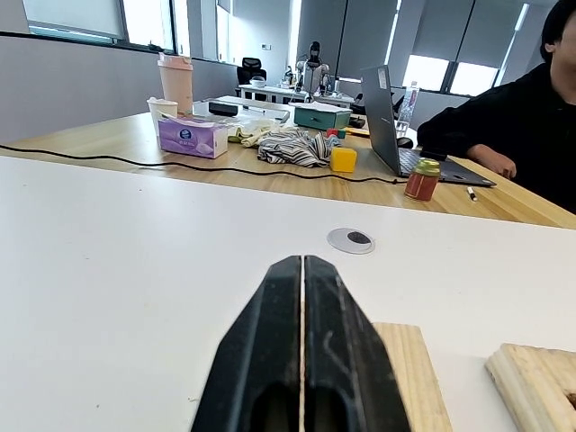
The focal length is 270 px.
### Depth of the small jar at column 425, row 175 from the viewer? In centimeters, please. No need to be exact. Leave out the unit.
50

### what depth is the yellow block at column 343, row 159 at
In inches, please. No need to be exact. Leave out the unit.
24

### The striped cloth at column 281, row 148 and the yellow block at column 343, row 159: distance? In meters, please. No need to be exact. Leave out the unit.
0.15

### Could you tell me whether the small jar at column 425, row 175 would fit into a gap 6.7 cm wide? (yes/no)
Yes.

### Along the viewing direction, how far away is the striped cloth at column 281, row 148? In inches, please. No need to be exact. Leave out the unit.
25

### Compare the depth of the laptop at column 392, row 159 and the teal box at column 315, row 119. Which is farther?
teal box

